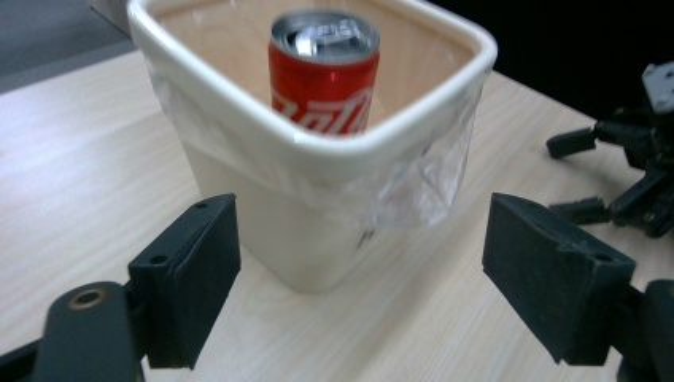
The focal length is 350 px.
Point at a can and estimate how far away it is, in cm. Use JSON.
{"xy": [323, 72], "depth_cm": 15.8}
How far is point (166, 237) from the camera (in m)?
0.073
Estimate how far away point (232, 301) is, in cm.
23.5
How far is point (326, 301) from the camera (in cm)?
24.3
